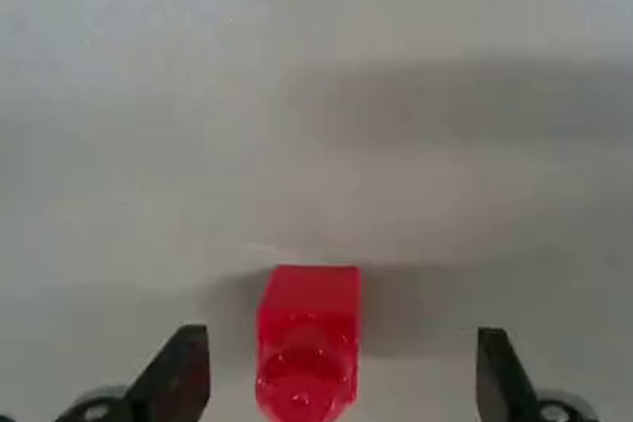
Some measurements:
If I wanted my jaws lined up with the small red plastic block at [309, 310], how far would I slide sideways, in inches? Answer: 0.5 in to the left, approximately.
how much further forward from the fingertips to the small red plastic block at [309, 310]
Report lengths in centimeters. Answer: Approx. 1.3 cm.
